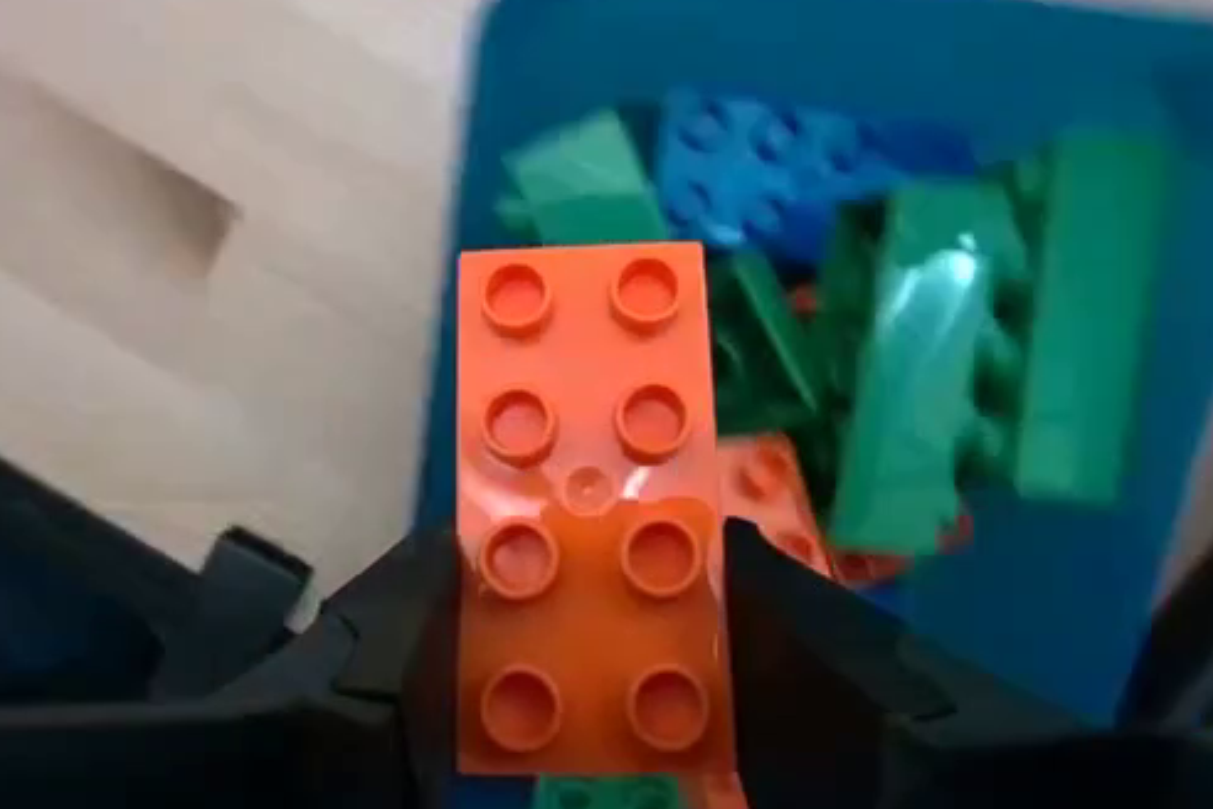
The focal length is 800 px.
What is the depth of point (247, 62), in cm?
19.1
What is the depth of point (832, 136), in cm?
15.9
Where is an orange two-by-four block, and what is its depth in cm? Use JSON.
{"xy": [595, 632], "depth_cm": 9.1}
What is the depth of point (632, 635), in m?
0.091
